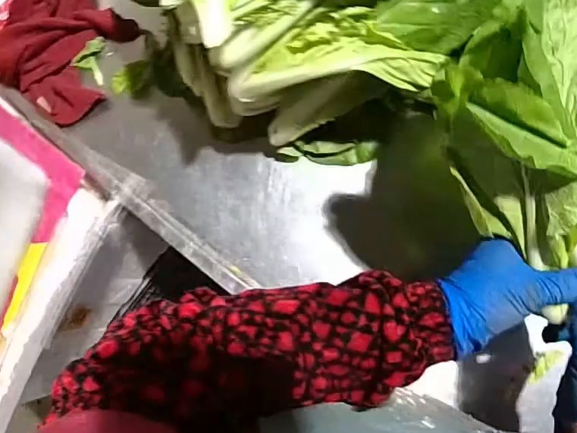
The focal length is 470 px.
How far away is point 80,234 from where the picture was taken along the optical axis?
50.3 centimetres

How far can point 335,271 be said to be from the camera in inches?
18.89

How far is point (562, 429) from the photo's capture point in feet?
0.97

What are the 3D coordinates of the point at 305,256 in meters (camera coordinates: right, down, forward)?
(0.018, 0.042, 0.489)

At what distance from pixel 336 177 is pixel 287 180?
54 mm

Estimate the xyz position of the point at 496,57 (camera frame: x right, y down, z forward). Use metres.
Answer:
(0.136, -0.104, 0.271)

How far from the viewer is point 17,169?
52.4 cm

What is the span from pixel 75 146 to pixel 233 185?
0.720ft

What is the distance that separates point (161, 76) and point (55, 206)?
0.20 meters

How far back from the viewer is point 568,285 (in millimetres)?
279

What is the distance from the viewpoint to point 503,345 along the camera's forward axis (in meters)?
0.45

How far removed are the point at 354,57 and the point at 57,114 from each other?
1.364ft

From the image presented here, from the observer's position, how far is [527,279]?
11.21 inches

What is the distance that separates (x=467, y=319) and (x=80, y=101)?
0.52 m

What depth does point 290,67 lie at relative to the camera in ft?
1.21

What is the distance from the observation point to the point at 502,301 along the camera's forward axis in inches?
10.97

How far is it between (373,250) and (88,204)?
1.267 ft

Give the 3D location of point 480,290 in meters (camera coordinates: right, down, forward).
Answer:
(0.125, 0.048, 0.283)
